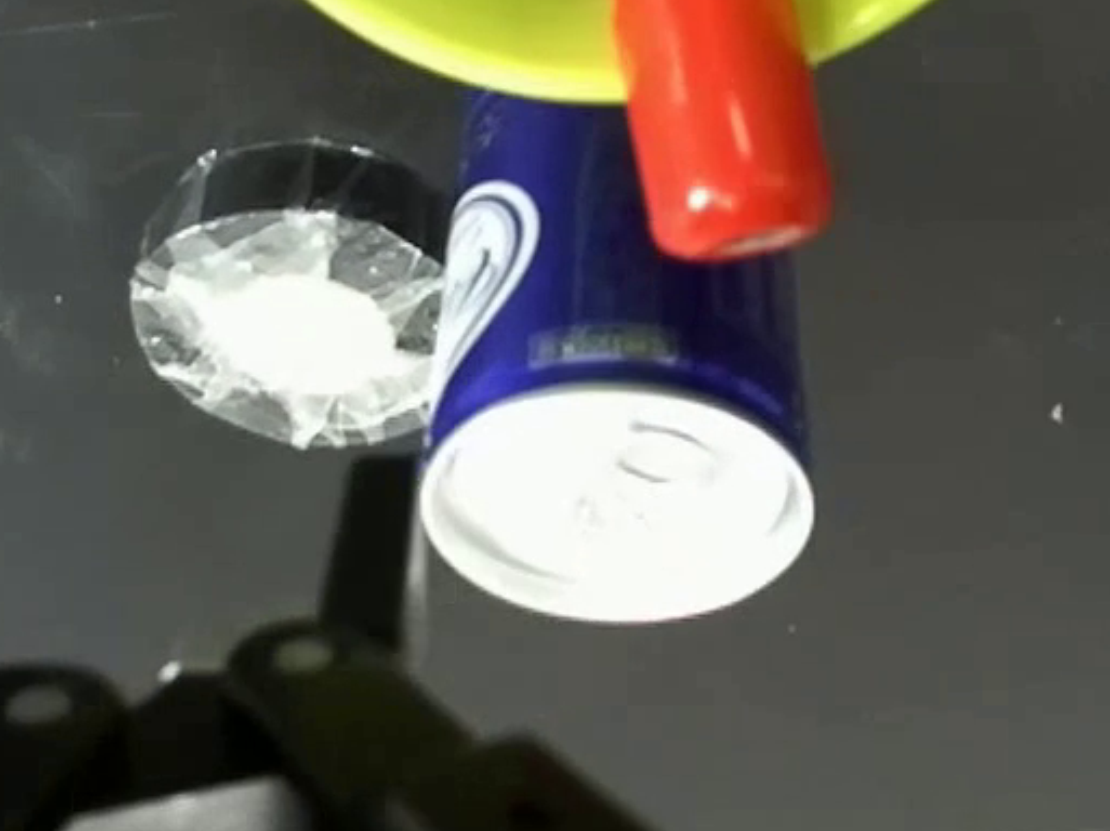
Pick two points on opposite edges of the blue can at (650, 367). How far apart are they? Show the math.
Actual span: about 4.9 cm
Endpoints: (435, 347), (799, 381)
Span in pixels = sqrt((799 - 435)^2 + (381 - 347)^2) = 366 px
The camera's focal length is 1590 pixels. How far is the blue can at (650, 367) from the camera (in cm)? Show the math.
Depth = focal length * actual span / span in pixels = 1590 * 4.9 / 366 = 21.3 cm
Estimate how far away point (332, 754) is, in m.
0.11
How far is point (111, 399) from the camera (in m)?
0.37
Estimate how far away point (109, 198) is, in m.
0.32
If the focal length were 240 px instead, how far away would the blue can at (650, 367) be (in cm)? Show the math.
Depth = focal length * actual span / span in pixels = 240 * 4.9 / 366 = 3.2 cm
